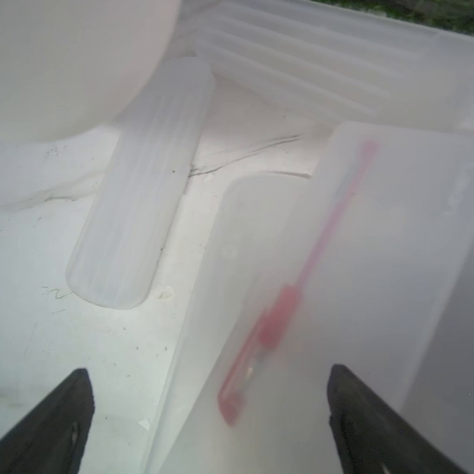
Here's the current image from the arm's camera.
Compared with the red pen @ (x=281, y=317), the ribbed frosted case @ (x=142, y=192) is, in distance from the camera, farther.
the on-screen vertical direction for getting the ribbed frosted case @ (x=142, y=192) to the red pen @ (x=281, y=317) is down
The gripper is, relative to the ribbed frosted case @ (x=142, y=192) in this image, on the right.
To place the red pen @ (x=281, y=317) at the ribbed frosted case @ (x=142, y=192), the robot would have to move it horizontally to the left in the image.
